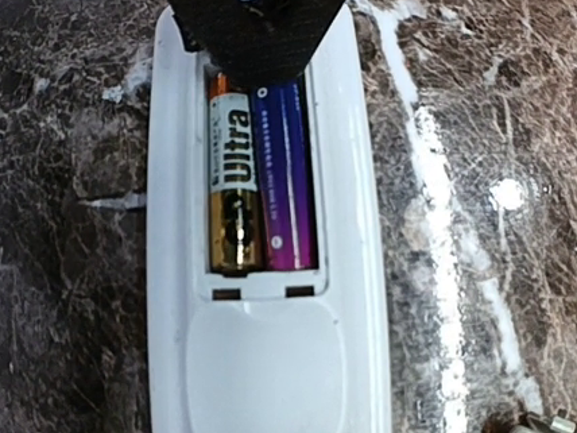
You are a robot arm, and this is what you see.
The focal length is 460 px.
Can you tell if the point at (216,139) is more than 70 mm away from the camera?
yes
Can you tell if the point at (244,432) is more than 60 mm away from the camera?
yes
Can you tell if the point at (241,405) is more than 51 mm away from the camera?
yes
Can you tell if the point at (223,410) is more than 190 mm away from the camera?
no
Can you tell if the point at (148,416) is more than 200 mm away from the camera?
no
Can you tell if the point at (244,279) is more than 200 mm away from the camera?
no
